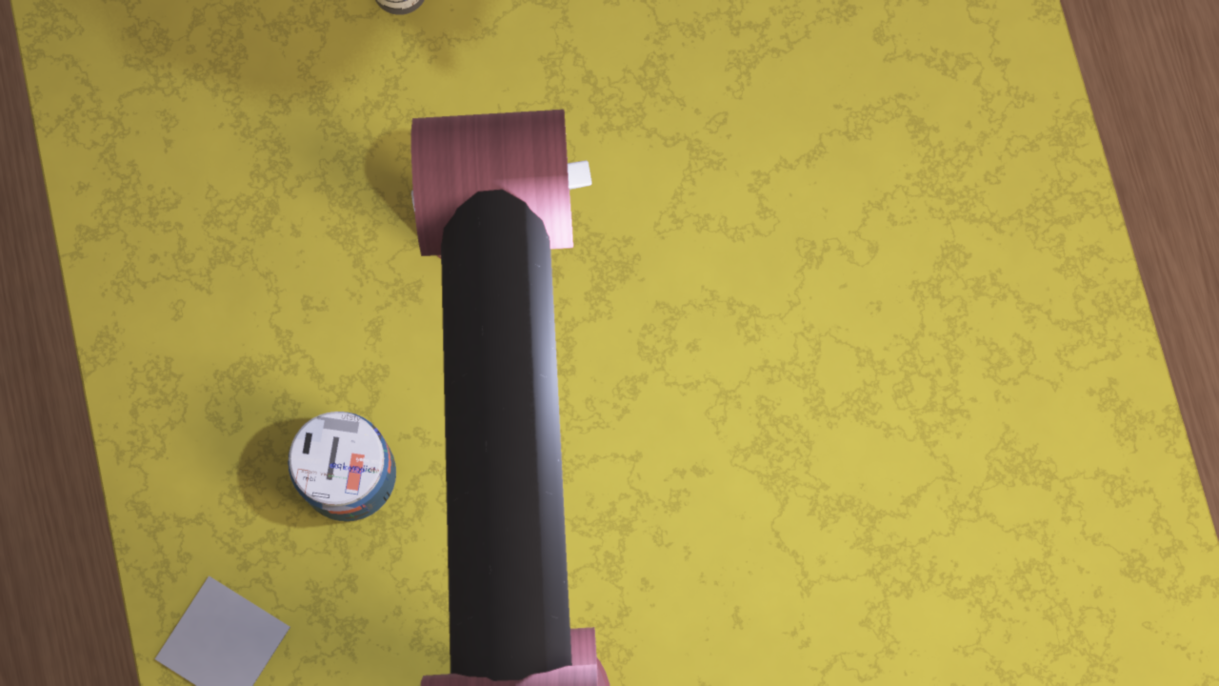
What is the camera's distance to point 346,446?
1864 mm

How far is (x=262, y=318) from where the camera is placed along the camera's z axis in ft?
6.508

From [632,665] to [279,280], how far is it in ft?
1.536

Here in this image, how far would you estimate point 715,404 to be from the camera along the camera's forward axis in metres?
1.968

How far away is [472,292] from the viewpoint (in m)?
1.356

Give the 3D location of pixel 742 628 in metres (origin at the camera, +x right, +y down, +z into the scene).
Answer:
(0.116, 0.249, 1.926)

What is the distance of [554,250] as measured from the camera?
6.552 ft

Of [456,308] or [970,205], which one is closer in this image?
[456,308]

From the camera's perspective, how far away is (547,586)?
4.144ft

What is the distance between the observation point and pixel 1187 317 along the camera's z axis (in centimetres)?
269.7

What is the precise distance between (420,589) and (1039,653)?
0.543 m

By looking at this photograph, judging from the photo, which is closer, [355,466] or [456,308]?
[456,308]

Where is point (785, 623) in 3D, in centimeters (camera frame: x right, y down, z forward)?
(15.3, 24.5, 192.7)

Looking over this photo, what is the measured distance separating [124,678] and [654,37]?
1076 millimetres

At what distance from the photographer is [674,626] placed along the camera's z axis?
75.86 inches

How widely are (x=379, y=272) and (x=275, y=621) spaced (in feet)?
1.067

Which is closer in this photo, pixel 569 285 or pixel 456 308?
pixel 456 308
